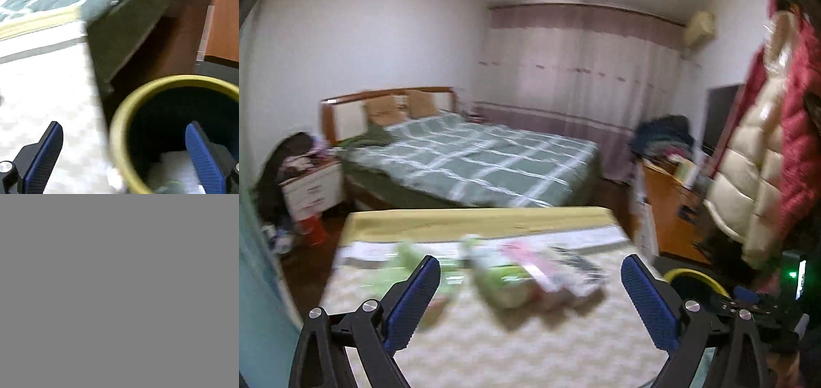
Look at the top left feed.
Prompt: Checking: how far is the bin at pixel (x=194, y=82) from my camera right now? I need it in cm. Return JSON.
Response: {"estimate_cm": 33.3}

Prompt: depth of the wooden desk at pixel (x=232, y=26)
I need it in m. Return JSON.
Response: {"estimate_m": 0.707}

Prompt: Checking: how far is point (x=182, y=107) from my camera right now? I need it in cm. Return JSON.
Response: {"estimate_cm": 35.7}

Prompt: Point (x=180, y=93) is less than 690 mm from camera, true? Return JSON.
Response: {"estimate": true}

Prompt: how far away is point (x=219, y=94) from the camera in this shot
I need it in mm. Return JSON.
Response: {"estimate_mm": 324}

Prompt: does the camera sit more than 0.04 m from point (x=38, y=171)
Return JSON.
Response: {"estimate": true}

